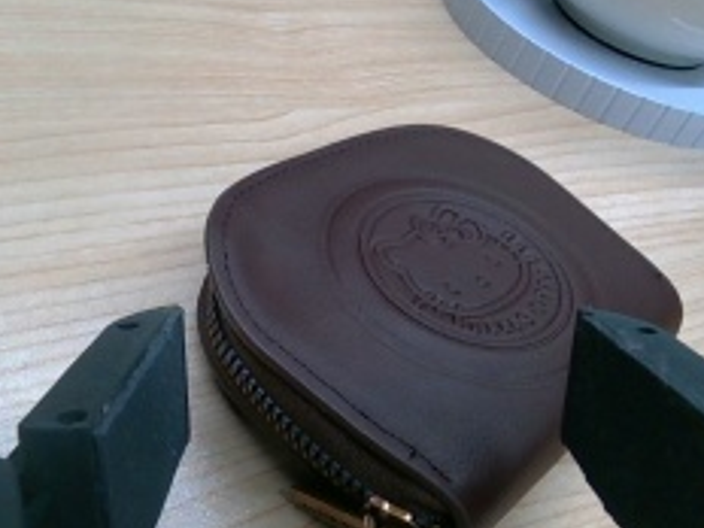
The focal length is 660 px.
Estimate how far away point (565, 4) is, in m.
0.273
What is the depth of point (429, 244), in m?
0.148
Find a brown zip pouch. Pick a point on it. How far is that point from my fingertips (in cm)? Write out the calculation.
Where the fingertips would meet: pixel (372, 360), depth ≈ 11.4 cm
Brown zip pouch: pixel (411, 259), depth ≈ 14.3 cm
Ahead = object depth - fingertip depth = 14.3 - 11.4 = 2.9 cm
Right of the fingertips ≈ 1.1 cm
Down from the fingertips ≈ -2.0 cm
Total distance = sqrt(ahead^2 + right^2 + down^2) = sqrt(2.9^2 + 1.1^2 + (-2.0)^2) = 3.7 cm
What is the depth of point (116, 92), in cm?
20.1
